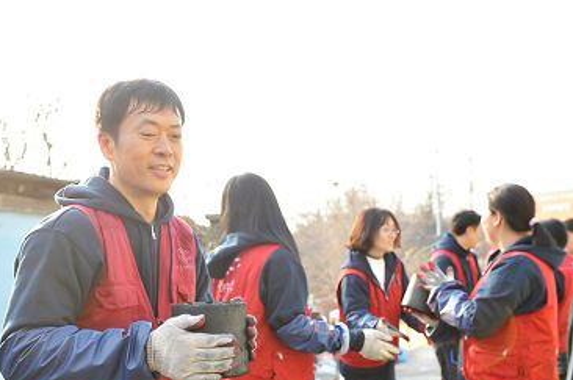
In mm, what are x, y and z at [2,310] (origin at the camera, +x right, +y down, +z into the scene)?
(-2814, 1192, 6217)

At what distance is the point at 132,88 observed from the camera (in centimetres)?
227

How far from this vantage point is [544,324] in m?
3.83

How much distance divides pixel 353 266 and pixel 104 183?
3068 millimetres

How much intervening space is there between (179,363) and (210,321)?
0.18 m

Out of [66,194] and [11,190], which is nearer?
[66,194]

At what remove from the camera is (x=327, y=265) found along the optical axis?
3570 centimetres

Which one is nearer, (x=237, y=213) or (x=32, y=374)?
(x=32, y=374)

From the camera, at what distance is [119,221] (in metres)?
2.08

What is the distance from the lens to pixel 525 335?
3.80 m

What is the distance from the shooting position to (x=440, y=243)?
19.5ft

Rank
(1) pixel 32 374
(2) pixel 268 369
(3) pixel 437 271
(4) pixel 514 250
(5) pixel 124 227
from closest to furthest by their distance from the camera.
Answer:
(1) pixel 32 374
(5) pixel 124 227
(2) pixel 268 369
(4) pixel 514 250
(3) pixel 437 271

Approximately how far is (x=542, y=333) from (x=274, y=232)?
174 cm

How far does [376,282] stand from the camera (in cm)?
497

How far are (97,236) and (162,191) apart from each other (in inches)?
13.6

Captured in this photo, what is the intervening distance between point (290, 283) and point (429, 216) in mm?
55110

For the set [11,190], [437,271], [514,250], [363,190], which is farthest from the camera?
[363,190]

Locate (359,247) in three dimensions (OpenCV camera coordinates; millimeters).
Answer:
(573, 462, 5101)

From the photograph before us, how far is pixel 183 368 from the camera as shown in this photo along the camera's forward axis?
67.1 inches

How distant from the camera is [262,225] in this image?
3.49 meters

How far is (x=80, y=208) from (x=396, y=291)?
360cm

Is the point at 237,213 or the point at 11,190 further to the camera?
the point at 11,190

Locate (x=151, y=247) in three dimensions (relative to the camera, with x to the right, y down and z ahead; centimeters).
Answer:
(-46, 20, 218)
